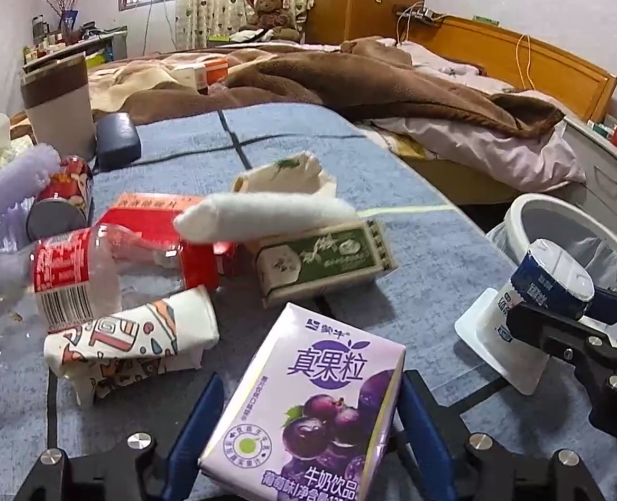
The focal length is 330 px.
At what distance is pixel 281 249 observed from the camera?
0.160 meters

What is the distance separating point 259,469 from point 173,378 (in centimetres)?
8.0

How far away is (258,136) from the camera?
0.345m

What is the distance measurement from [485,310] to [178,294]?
0.158 m

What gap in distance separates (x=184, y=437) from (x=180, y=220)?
98 millimetres

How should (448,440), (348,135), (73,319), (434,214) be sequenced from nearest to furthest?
1. (448,440)
2. (73,319)
3. (434,214)
4. (348,135)

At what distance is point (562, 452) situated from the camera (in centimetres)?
5.6

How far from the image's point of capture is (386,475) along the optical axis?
0.109m

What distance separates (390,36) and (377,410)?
2206 millimetres

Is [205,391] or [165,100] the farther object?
[165,100]

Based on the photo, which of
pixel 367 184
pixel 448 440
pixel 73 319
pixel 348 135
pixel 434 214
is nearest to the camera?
pixel 448 440

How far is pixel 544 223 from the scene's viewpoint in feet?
1.038

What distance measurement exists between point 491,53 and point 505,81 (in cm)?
18.4

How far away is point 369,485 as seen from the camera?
7.4cm

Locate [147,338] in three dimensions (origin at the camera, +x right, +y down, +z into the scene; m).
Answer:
(-0.063, 0.033, 0.113)

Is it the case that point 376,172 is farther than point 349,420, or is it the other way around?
point 376,172

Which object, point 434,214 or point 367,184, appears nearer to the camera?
point 434,214

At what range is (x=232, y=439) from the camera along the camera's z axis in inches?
3.13

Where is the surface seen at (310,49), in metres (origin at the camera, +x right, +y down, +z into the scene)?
(0.008, -1.022, 1.418)

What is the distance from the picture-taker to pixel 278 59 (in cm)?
68.3

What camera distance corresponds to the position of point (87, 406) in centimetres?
11.6

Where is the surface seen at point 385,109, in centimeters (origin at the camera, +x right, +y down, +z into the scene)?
(17.0, -32.4, 67.5)

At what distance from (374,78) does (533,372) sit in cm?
68.2
